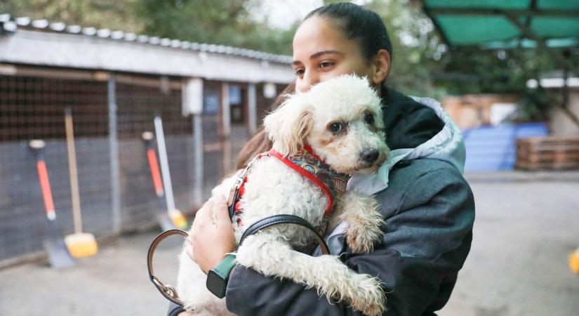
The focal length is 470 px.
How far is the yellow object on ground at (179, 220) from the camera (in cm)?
694.1
